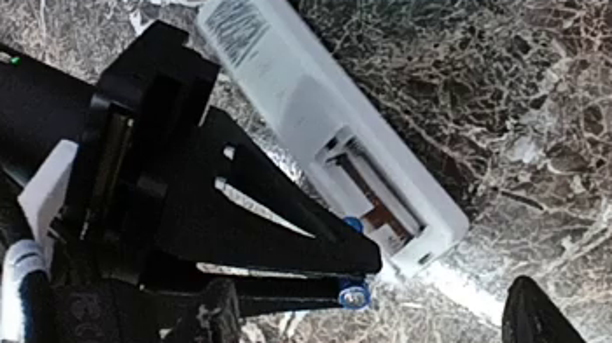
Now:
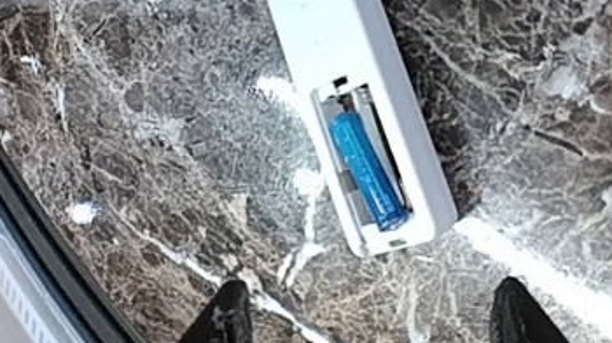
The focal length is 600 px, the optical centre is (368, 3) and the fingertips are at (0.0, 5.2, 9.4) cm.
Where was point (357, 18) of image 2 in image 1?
[345, 101]
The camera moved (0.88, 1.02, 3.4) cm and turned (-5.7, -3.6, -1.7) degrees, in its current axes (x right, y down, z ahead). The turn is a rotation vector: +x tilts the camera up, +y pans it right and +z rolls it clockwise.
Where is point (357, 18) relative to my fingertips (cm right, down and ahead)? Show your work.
Match in image 1: (345, 101)
Lens distortion: small
With the camera's turn undone = (345, 101) rotated by (5.7, 3.6, 1.7) degrees = (381, 40)
Shift in x = 381 - 357 = 24 px
Pixels from centre = 381 - 368 = 13 px
Depth = (focal length × move right - pixels from centre × move ahead) / shift = (600 × 0.88 - 13 × 3.4) / 24 = (528 - 44.2) / 24 = 483.8 / 24 = 20.2 cm
Right of the camera = (x - centre x) × depth / focal length = (357 - 368) × 20.2 / 600 = -0.4 cm
Down from the camera = (y - centre y) × depth / focal length = (18 - 3) × 20.2 / 600 = 0.5 cm
From the fingertips = (right, down, depth) - fingertips = (-0.4, 0.5, 20.2) - (0.0, 5.2, 9.4) = (-0.4, -4.7, 10.8) cm
Between the fingers? no
